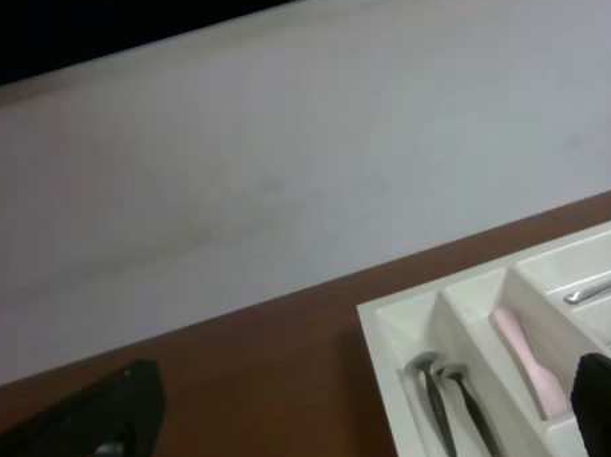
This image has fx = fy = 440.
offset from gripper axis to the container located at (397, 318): Right: 2.8 centimetres; down: 22.4 centimetres
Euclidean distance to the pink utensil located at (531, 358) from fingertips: 35.2 centimetres
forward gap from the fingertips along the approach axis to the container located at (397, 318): 30.6 centimetres
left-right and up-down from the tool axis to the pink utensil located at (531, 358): Right: 14.8 centimetres; down: 21.5 centimetres
